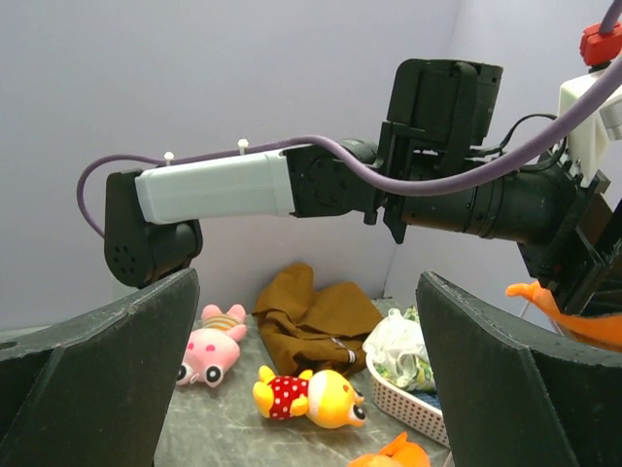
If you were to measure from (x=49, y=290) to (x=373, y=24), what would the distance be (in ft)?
2.892

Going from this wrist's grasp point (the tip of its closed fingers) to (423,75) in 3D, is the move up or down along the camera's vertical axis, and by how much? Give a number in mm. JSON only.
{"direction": "up", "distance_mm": 123}

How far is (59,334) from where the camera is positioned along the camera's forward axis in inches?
3.28

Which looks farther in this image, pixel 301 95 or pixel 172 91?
pixel 301 95

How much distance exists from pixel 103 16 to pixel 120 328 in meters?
0.722

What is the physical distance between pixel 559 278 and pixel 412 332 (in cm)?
53.2

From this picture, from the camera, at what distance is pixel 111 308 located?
101 mm

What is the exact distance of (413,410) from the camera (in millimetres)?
688

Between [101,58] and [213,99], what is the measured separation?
0.649 ft

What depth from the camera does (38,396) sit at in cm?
6.6

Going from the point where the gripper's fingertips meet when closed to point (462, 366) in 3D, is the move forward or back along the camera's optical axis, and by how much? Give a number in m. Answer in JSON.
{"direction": "back", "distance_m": 0.048}

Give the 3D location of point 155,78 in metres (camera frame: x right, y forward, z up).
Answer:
(-0.297, 0.693, 0.280)

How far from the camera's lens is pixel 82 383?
79 millimetres

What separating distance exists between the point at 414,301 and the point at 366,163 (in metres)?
0.876

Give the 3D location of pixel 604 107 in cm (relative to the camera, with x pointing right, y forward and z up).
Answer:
(16.8, 22.2, 7.3)

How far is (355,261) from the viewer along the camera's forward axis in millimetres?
1108

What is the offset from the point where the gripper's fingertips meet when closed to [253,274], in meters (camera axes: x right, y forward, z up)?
(-0.161, 0.824, -0.091)

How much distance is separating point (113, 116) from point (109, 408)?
72.8 cm

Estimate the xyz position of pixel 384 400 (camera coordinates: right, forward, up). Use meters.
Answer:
(0.126, 0.727, -0.322)

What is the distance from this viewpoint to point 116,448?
3.62 inches

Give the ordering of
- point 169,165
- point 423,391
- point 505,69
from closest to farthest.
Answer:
point 169,165 → point 423,391 → point 505,69

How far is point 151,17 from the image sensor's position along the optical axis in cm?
65.3

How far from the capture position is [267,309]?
0.852 metres

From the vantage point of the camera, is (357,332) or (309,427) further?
(357,332)

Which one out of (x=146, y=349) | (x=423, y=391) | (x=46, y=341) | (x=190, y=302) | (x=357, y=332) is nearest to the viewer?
(x=46, y=341)

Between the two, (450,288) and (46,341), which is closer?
(46,341)

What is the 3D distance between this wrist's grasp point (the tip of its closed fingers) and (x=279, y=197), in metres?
0.184
